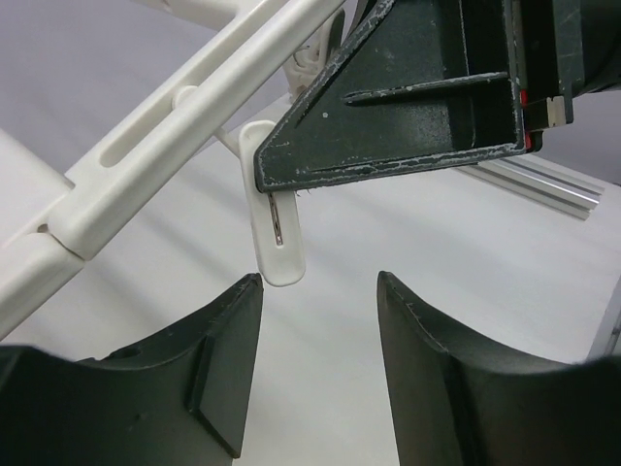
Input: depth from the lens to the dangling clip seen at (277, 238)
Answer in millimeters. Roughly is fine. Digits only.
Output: 127
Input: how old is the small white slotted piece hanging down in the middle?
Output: can't tell its age from a photo.
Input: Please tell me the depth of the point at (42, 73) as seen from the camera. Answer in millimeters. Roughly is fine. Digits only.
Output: 481
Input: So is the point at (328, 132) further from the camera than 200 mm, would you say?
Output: No.
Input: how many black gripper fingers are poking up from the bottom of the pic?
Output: there are two of them.
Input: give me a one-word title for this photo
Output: gripper
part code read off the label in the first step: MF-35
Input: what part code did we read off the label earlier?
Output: MF-35
